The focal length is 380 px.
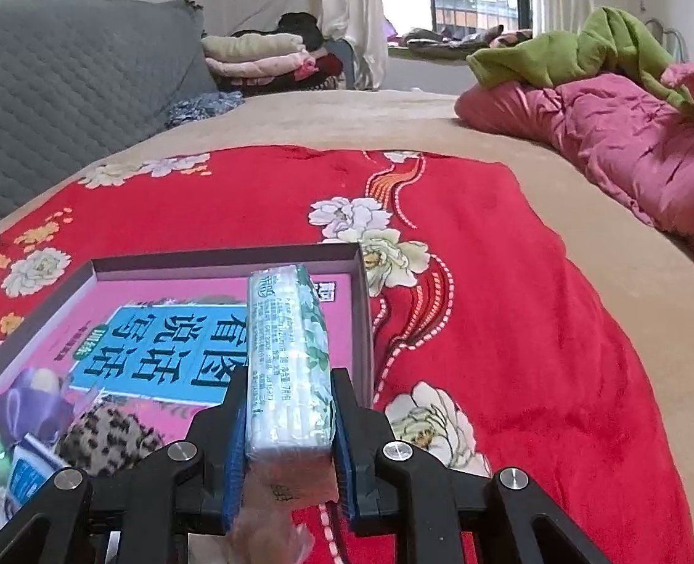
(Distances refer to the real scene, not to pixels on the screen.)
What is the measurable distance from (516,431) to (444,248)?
0.222 metres

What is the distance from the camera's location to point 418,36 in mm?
2535

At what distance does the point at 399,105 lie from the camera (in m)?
1.255

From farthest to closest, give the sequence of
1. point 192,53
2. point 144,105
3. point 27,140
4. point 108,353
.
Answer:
point 192,53, point 144,105, point 27,140, point 108,353

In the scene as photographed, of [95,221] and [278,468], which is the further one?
[95,221]

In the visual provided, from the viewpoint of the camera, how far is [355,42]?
2276 mm

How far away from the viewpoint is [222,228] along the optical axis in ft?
1.489

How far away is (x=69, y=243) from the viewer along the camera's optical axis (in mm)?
429

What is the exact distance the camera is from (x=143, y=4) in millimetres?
1098

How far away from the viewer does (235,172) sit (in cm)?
60.0

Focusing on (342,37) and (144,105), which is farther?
(342,37)

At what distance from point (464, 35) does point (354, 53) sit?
52.83 inches

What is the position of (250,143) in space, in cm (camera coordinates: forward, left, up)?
(83.2, 22.0, 32.7)

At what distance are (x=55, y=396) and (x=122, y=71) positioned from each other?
1262 mm

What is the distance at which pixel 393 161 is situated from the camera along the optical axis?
61.3 centimetres

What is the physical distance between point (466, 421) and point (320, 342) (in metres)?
0.147

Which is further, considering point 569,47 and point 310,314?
point 569,47

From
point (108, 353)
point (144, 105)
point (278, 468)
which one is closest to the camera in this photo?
point (278, 468)

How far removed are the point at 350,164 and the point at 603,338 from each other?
1.496 ft

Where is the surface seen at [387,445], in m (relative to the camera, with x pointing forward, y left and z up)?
(0.078, -0.010, -0.036)

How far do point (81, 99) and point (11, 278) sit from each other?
0.748 meters

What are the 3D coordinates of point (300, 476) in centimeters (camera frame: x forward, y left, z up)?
(9.6, 1.2, -5.5)

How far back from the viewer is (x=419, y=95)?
4.766 ft
